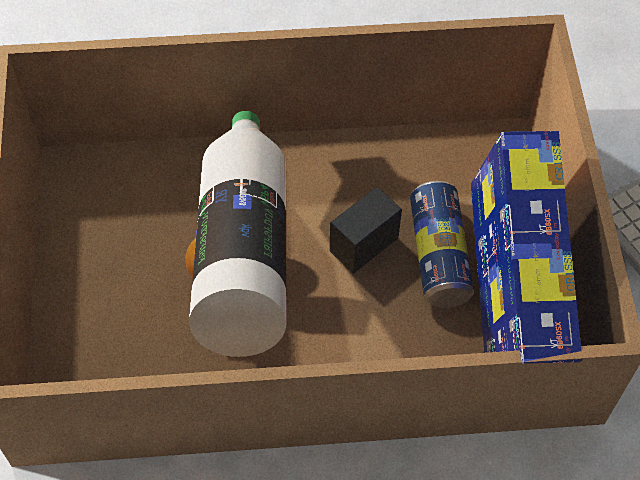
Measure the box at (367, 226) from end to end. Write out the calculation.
Real size ≈ 8.9 cm
Endpoints: (333, 254), (396, 204)
Size in pixels = √((396 − 333)² + (254 − 204)²) = 80 px
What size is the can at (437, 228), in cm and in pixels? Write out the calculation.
Real size ≈ 14.1 cm
Endpoints: (430, 181), (451, 307)
Size in pixels = √((451 − 430)² + (307 − 181)²) = 128 px
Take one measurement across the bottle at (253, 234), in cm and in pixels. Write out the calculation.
Real size ≈ 8.5 cm
Endpoints: (196, 234), (285, 234)
Size in pixels = 285 − 196 = 89 px
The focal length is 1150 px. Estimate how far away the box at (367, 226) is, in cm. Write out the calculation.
Distance from the camera = focal length × real size ÷ size in pixels = 1150 × 8.9 ÷ 80 = 127.9 cm
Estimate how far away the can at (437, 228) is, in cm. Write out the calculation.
Distance from the camera = focal length × real size ÷ size in pixels = 1150 × 14.1 ÷ 128 = 126.7 cm
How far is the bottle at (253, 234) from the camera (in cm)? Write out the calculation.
Distance from the camera = focal length × real size ÷ size in pixels = 1150 × 8.5 ÷ 89 = 109.8 cm
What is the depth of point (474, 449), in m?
1.163
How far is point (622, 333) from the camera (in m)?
1.059
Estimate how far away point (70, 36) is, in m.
1.434
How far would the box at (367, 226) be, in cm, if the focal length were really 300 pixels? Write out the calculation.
Distance from the camera = focal length × real size ÷ size in pixels = 300 × 8.9 ÷ 80 = 33.4 cm
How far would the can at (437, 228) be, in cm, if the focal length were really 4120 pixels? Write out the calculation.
Distance from the camera = focal length × real size ÷ size in pixels = 4120 × 14.1 ÷ 128 = 453.8 cm
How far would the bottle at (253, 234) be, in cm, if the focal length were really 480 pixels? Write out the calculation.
Distance from the camera = focal length × real size ÷ size in pixels = 480 × 8.5 ÷ 89 = 45.8 cm
